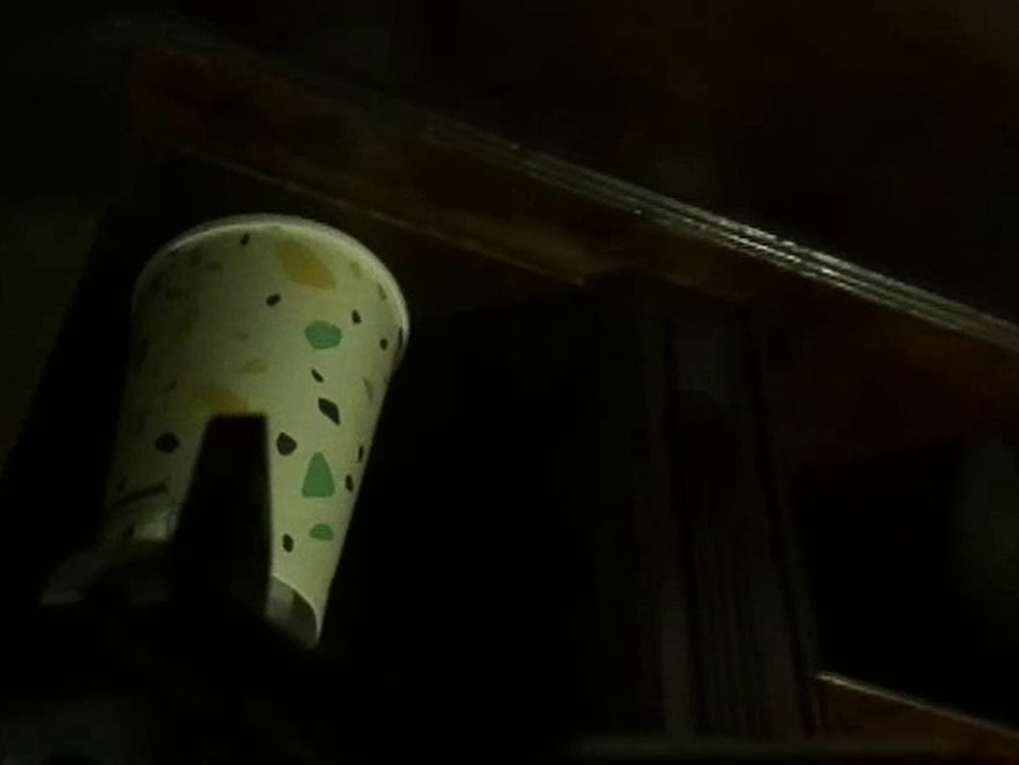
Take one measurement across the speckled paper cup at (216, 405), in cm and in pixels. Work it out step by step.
Physical size ~ 7.0 cm
Edge pixels: (127, 379), (370, 451)
Size in pixels = sqrt((370 - 127)**2 + (451 - 379)**2) = 253 px
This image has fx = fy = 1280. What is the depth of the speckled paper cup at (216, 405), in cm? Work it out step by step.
Distance = focal length * physical size / size in pixels = 1280 * 7.0 / 253 = 35.4 cm
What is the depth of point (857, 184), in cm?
36.2
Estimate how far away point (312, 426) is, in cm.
33.9
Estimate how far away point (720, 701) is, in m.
0.28
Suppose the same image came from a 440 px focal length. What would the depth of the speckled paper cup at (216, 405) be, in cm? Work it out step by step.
Distance = focal length * physical size / size in pixels = 440 * 7.0 / 253 = 12.2 cm
